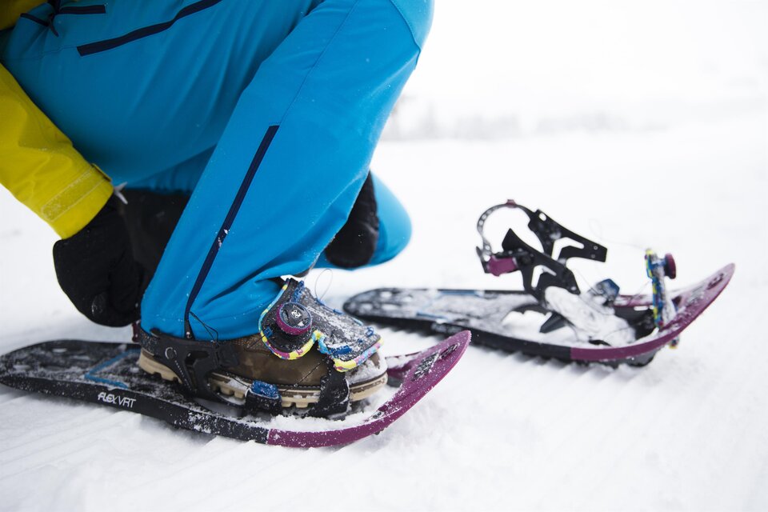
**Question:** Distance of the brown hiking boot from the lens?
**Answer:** 0.809 m

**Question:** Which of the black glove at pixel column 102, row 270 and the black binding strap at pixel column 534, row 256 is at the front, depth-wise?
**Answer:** the black glove

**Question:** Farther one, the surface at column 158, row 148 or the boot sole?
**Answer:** the surface at column 158, row 148

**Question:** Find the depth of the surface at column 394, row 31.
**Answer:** 0.794 m

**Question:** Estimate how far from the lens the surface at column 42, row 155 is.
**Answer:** 0.813 m

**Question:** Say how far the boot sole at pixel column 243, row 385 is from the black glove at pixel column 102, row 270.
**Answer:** 0.250 m

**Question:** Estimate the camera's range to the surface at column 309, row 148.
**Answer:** 0.776 m

